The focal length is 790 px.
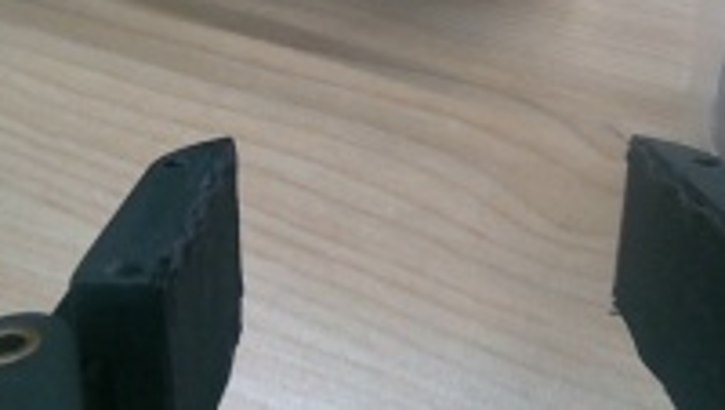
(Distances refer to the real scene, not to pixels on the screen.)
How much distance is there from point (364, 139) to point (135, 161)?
0.194ft

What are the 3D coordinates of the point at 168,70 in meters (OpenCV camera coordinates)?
(-0.056, -0.039, 0.228)

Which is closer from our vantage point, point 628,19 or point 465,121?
point 465,121

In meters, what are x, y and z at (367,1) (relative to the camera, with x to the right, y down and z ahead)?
(0.002, -0.063, 0.240)

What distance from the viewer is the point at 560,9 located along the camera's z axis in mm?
227

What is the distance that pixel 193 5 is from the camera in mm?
248

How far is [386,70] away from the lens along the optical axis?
8.54 inches

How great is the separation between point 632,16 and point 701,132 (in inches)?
1.92

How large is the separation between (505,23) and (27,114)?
0.455ft

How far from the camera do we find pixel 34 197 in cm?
19.9

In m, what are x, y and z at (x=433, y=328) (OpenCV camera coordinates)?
(0.014, 0.025, 0.162)

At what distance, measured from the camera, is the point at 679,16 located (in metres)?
0.219

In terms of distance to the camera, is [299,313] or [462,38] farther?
[462,38]

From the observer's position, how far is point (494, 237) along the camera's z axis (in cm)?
17.5

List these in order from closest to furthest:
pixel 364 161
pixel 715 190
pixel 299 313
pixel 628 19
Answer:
pixel 715 190, pixel 299 313, pixel 364 161, pixel 628 19

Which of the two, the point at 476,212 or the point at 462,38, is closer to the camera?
the point at 476,212

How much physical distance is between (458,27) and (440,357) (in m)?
0.107

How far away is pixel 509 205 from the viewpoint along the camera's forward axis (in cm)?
18.1

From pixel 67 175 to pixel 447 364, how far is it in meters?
0.111

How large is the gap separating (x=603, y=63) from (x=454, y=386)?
0.337 feet

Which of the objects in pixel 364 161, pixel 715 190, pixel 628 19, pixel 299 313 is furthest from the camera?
pixel 628 19

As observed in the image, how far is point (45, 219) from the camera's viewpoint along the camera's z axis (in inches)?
7.61

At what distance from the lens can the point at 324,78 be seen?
217 millimetres
